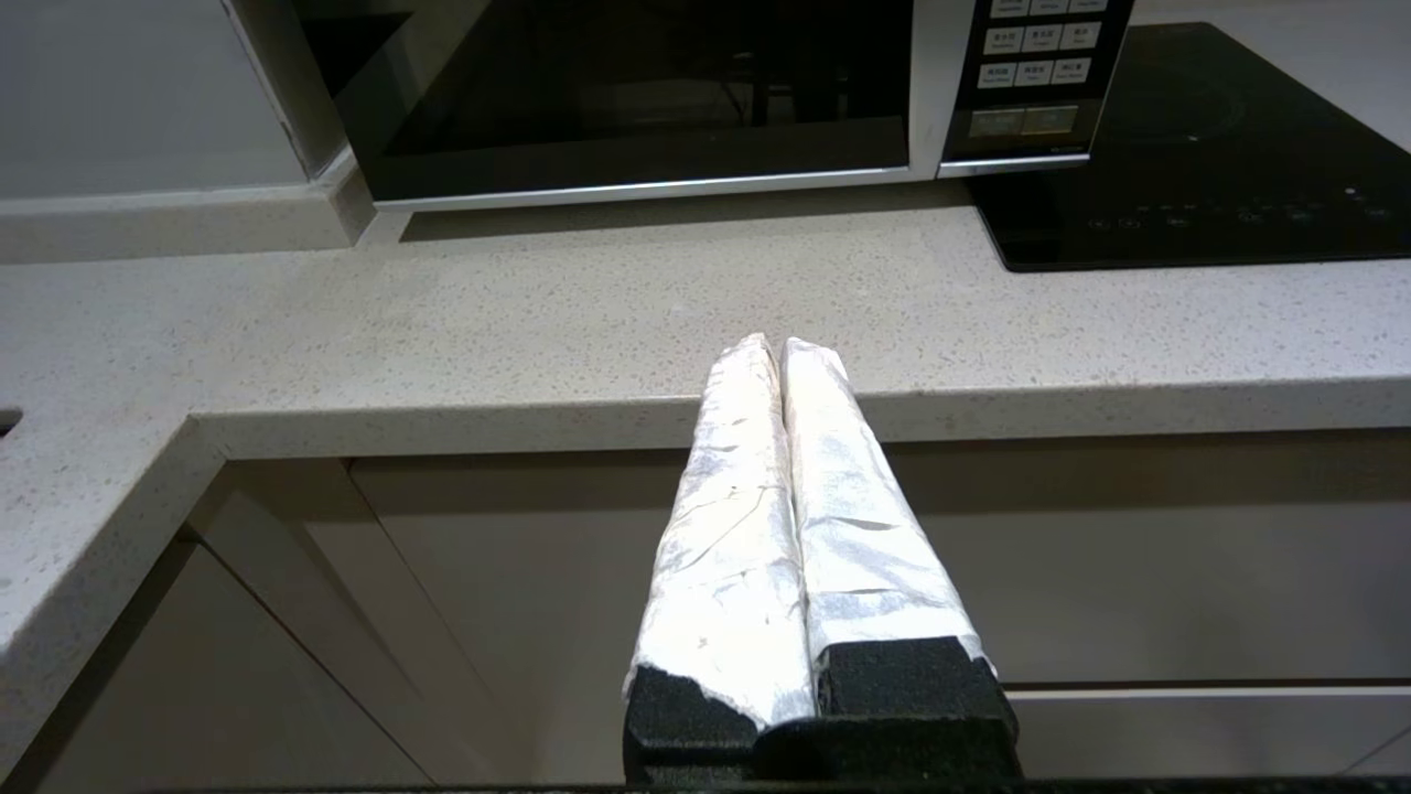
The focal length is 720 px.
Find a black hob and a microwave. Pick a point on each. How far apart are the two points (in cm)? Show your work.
Black hob: at (1237, 174), depth ~ 48.7 cm
Microwave: at (521, 103), depth ~ 45.6 cm
Difference across the image ~ 48.0 cm
Depth difference = 48.7 - 45.6 = 3.1 cm
Distance = sqrt(difference across the image**2 + depth difference**2) = sqrt(48.0**2 + 3.1**2) = 48.1 cm
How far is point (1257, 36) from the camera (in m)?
0.68
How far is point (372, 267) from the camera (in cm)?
49.6
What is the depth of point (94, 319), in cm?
48.1
